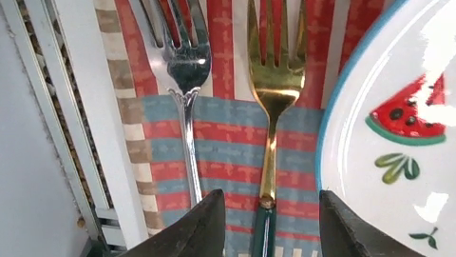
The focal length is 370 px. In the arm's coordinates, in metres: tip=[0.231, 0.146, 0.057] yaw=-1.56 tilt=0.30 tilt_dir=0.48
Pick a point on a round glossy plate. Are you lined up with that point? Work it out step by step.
Round glossy plate: pixel (447, 147)
Where the gripper would land: (282, 146)
Offset right in the image ≈ 0.073 m
Offset up in the image ≈ 0.010 m
Image right, in the arm's axes = (cos(yaw), sin(yaw)) = (cos(-1.56), sin(-1.56)) = (0.011, -1.000)
Image up, in the arm's axes = (-sin(yaw), cos(yaw)) = (1.000, 0.011)
Move = offset right · image right + offset up · image up = 0.073 · (0.011, -1.000) + 0.010 · (1.000, 0.011) = (0.011, -0.073) m
New position = tip + move = (0.231, 0.146) + (0.011, -0.073) = (0.242, 0.073) m
Distance to move = √(0.011² + (-0.073)²) = 0.074 m
Lined up (within 0.02 m)? 0.074 ≥ 0.02, so no
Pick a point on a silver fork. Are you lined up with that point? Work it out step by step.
Silver fork: pixel (181, 67)
Where the gripper would land: (282, 146)
Offset right in the image ≈ -0.043 m
Offset up in the image ≈ 0.041 m
Image right, in the arm's axes = (cos(yaw), sin(yaw)) = (cos(-1.56), sin(-1.56)) = (0.011, -1.000)
Image up, in the arm's axes = (-sin(yaw), cos(yaw)) = (1.000, 0.011)
Move = offset right · image right + offset up · image up = -0.043 · (0.011, -1.000) + 0.041 · (1.000, 0.011) = (0.041, 0.043) m
New position = tip + move = (0.231, 0.146) + (0.041, 0.043) = (0.272, 0.189) m
Distance to move = √(0.041² + 0.043²) = 0.059 m
Lined up (within 0.02 m)? 0.059 ≥ 0.02, so no
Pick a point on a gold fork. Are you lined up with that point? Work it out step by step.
Gold fork: pixel (276, 78)
Where the gripper would land: (282, 146)
Offset right in the image ≈ -0.003 m
Offset up in the image ≈ 0.038 m
Image right, in the arm's axes = (cos(yaw), sin(yaw)) = (cos(-1.56), sin(-1.56)) = (0.011, -1.000)
Image up, in the arm's axes = (-sin(yaw), cos(yaw)) = (1.000, 0.011)
Move = offset right · image right + offset up · image up = -0.003 · (0.011, -1.000) + 0.038 · (1.000, 0.011) = (0.038, 0.003) m
New position = tip + move = (0.231, 0.146) + (0.038, 0.003) = (0.269, 0.149) m
Distance to move = √(0.038² + 0.003²) = 0.038 m
Lined up (within 0.02 m)? 0.038 ≥ 0.02, so no
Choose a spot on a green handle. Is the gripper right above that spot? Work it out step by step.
Green handle: pixel (264, 237)
Where the gripper would land: (282, 146)
Offset right in the image ≈ -0.010 m
Offset up in the image ≈ -0.061 m
Image right, in the arm's axes = (cos(yaw), sin(yaw)) = (cos(-1.56), sin(-1.56)) = (0.011, -1.000)
Image up, in the arm's axes = (-sin(yaw), cos(yaw)) = (1.000, 0.011)
Move = offset right · image right + offset up · image up = -0.010 · (0.011, -1.000) + (-0.061) · (1.000, 0.011) = (-0.061, 0.009) m
New position = tip + move = (0.231, 0.146) + (-0.061, 0.009) = (0.170, 0.155) m
Distance to move = √((-0.061)² + 0.009²) = 0.062 m
Lined up (within 0.02 m)? 0.062 ≥ 0.02, so no
